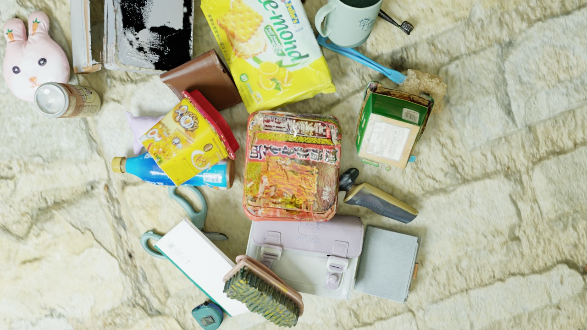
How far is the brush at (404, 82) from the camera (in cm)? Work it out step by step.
Edges: (318, 35), (441, 109)
Real span across the view ≈ 25.1 cm
Span in pixels = √((441 - 318)² + (109 - 35)²) = 144 px
Focal length ≈ 420 px
Distance = focal length × real span / span in pixels = 420 × 25.1 / 144 = 73.2 cm
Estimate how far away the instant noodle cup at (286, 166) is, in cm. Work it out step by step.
Edges: (291, 112), (291, 221)
Real span across the view ≈ 18.8 cm
Span in pixels = 221 - 112 = 109 px
Distance = focal length × real span / span in pixels = 420 × 18.8 / 109 = 72.4 cm
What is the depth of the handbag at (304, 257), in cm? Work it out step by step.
Edges: (245, 251), (362, 251)
Real span across the view ≈ 21.0 cm
Span in pixels = 362 - 245 = 117 px
Distance = focal length × real span / span in pixels = 420 × 21.0 / 117 = 75.4 cm
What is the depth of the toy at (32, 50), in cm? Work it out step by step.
Edges: (33, 12), (33, 101)
Real span across the view ≈ 16.1 cm
Span in pixels = 101 - 12 = 89 px
Distance = focal length × real span / span in pixels = 420 × 16.1 / 89 = 76.0 cm
